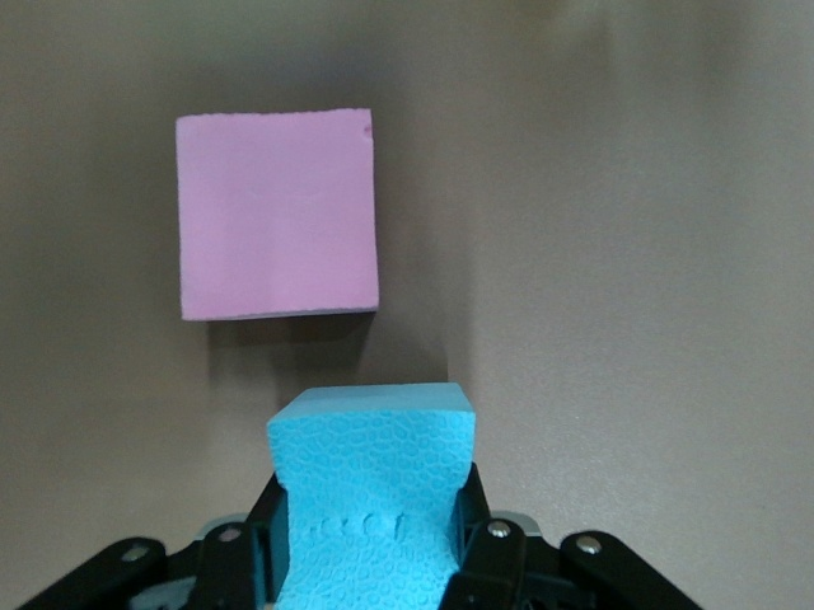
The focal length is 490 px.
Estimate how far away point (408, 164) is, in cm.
21.3
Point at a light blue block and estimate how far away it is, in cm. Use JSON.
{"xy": [372, 458], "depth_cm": 13.1}
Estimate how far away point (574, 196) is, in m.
0.21
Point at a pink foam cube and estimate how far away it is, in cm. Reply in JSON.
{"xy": [275, 187], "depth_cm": 15.3}
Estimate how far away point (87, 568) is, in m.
0.10
